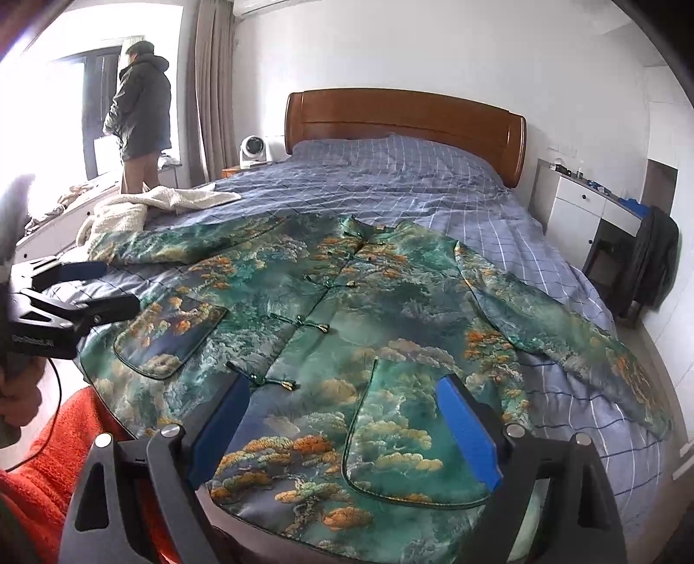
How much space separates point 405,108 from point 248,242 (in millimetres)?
1629

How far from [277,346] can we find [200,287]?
18.0 centimetres

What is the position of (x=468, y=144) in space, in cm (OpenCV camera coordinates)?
(83.1, -102.8, 142.2)

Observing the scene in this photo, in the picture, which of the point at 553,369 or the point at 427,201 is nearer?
the point at 553,369

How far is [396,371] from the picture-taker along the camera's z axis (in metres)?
0.24

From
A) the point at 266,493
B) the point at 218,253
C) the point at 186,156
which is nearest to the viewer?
the point at 266,493

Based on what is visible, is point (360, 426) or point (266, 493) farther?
point (360, 426)

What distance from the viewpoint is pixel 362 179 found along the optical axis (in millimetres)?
1100

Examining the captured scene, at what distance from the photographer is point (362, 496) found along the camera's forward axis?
15.1 cm

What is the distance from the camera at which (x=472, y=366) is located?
251 mm

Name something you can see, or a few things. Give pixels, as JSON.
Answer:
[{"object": "person", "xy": [141, 113]}]

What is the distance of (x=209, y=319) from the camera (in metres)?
0.30

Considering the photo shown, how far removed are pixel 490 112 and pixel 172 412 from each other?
6.728 ft

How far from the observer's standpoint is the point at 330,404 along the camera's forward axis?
0.22m

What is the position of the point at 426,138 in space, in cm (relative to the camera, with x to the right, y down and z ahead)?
(55.3, -107.0, 149.5)

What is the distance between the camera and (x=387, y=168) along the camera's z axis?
1.34m

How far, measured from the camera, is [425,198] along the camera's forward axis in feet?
3.00
